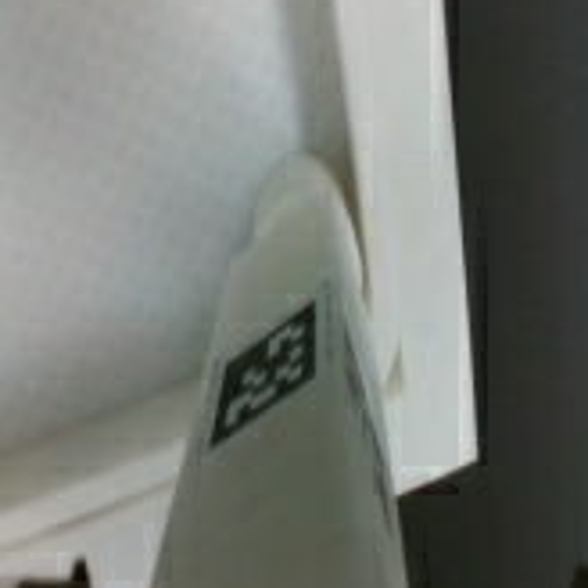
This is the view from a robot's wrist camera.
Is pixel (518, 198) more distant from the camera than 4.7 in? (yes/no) Yes
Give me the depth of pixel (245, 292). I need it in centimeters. Roughly 13.6 cm
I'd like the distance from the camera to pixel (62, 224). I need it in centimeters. Roughly 19.1 cm
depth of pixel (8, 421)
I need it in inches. Roughly 8.1 in
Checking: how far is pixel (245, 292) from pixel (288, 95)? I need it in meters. Roughly 0.060 m
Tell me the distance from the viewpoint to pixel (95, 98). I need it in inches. Roughly 7.2 in
